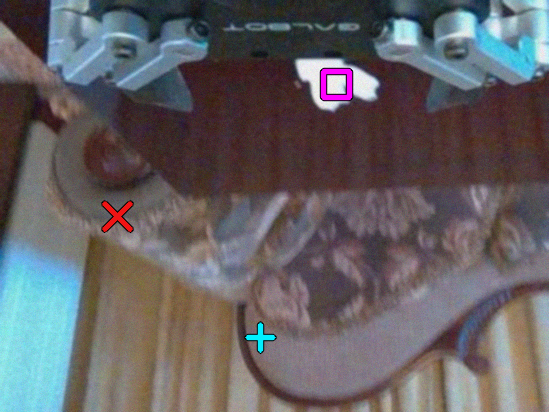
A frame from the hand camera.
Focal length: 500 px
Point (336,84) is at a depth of 0.37 meters.
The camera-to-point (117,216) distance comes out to 1.00 meters.
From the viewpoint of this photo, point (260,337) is 1.69 meters away.
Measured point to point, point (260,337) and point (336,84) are 1.42 meters apart.
